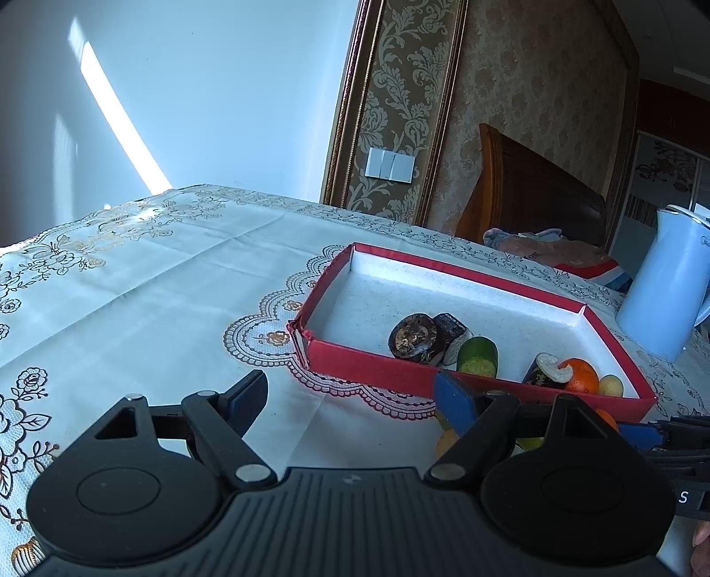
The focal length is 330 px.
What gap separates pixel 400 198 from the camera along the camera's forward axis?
41.20 inches

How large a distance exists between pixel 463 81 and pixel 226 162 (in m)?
0.893

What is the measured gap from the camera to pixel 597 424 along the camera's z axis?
0.218 feet

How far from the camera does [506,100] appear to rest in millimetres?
1140

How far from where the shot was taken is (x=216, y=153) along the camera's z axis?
77.3cm

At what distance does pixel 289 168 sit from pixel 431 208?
0.577 m

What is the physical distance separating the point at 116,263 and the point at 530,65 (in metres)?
1.724

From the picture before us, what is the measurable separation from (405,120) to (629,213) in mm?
3217

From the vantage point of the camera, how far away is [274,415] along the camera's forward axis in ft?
0.592

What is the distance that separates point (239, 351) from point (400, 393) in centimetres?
11.6

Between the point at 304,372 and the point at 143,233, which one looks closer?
the point at 304,372

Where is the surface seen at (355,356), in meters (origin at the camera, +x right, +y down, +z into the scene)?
(0.003, 0.037, 0.202)

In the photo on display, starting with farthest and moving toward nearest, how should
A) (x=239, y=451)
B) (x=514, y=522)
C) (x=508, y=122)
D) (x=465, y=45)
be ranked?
1. (x=508, y=122)
2. (x=465, y=45)
3. (x=239, y=451)
4. (x=514, y=522)

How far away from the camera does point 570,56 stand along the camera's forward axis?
120.6 centimetres

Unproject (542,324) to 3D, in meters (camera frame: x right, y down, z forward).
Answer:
(0.231, 0.034, 0.353)

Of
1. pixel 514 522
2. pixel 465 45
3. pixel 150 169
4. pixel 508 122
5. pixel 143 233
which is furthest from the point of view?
pixel 508 122

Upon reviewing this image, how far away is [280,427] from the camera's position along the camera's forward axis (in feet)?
0.571

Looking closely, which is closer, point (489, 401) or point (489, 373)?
point (489, 401)

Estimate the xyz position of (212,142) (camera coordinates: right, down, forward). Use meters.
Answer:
(-0.363, -0.401, 0.753)

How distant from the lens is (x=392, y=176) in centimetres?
98.7

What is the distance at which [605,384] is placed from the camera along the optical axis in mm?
227

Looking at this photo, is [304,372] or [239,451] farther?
[304,372]

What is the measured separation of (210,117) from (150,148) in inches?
6.94
